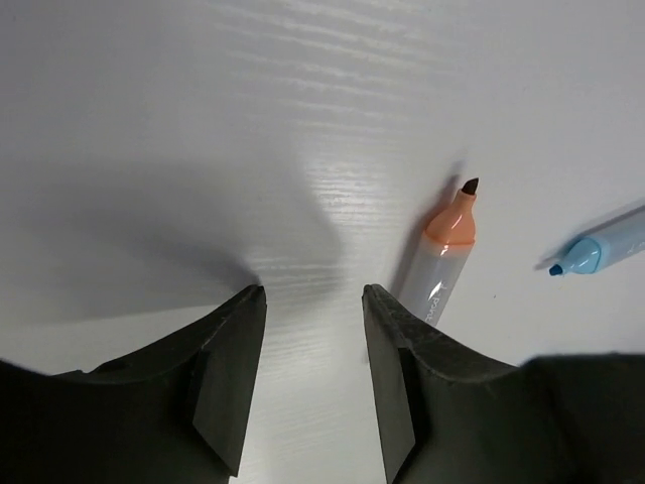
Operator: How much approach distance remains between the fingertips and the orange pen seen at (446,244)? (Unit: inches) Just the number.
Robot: 0.7
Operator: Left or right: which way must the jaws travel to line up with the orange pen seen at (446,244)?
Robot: right
